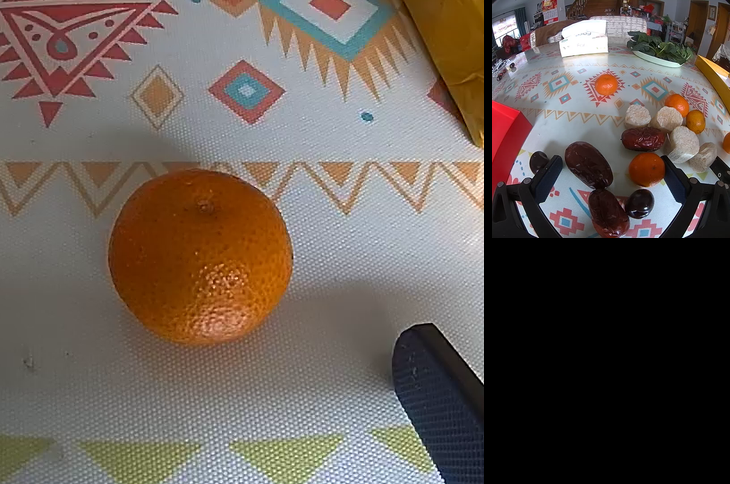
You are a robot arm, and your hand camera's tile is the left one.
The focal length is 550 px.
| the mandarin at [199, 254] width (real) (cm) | 3.5 |
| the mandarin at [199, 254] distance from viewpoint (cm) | 9.6 |
